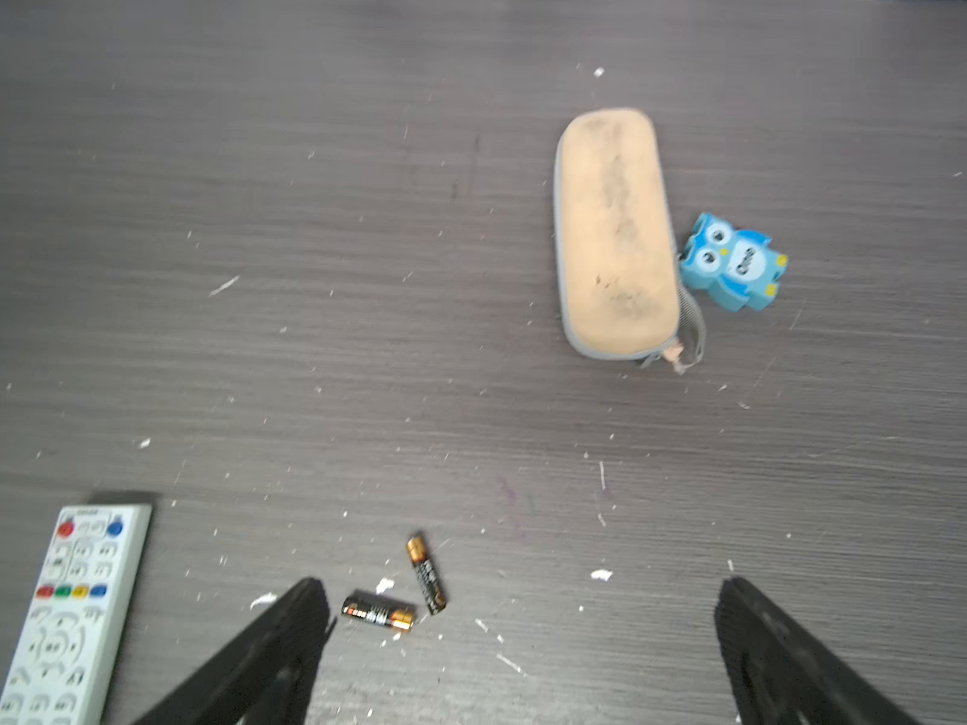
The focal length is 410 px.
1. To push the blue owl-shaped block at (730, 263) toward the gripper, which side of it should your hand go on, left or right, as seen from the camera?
right
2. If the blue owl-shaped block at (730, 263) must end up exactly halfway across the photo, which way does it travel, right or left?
left
